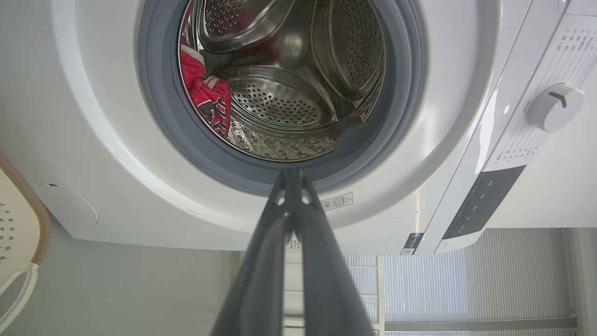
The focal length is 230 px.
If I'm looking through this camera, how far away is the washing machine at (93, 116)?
302 mm.
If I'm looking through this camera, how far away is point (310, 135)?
732 mm.
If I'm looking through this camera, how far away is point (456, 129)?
289 mm.
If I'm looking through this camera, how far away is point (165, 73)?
295 mm.
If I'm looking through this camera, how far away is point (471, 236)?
418 mm.
